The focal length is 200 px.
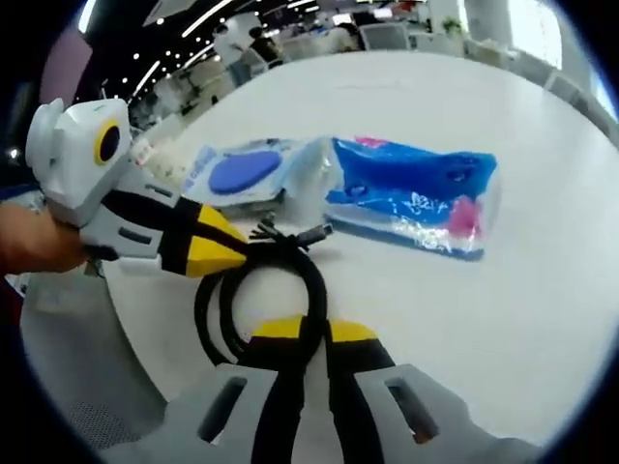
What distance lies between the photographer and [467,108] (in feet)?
0.710

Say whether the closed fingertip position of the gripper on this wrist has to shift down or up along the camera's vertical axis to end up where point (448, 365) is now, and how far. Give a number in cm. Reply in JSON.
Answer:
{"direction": "down", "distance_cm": 2.6}

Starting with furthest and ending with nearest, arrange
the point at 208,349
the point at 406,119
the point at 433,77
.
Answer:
the point at 433,77
the point at 406,119
the point at 208,349

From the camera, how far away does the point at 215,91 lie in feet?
11.243

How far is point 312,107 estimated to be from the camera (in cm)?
31.7

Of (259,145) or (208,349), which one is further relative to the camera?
(259,145)

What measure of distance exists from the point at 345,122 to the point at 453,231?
0.207 meters

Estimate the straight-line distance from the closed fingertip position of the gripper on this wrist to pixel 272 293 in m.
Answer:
0.045

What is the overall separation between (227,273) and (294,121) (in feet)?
0.847

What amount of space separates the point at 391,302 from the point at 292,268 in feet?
0.246

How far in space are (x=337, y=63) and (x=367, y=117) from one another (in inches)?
21.19

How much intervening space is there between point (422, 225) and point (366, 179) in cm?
5.7

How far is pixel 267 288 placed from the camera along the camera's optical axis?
14.7cm

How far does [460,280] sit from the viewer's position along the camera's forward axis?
4.24 inches

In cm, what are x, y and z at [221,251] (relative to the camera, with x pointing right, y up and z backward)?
(-6.5, -1.6, -13.3)

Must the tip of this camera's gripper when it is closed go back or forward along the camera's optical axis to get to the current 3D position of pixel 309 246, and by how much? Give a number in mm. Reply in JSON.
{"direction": "forward", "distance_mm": 31}

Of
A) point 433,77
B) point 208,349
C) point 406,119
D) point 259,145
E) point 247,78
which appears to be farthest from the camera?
point 247,78

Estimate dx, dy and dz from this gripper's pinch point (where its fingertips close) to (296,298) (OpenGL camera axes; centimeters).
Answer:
(-2.3, 0.7, -0.9)

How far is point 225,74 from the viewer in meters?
2.970

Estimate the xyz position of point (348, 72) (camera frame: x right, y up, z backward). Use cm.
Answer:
(9.4, 41.7, -42.8)

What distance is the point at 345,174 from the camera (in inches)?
6.25

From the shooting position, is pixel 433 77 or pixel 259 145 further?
pixel 433 77

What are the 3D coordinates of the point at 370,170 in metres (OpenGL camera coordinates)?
(0.044, 0.045, -0.151)

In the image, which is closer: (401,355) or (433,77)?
(401,355)

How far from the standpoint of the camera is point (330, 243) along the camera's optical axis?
0.507 feet

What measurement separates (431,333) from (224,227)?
0.163 m

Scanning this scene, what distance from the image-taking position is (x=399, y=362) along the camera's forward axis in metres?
0.093
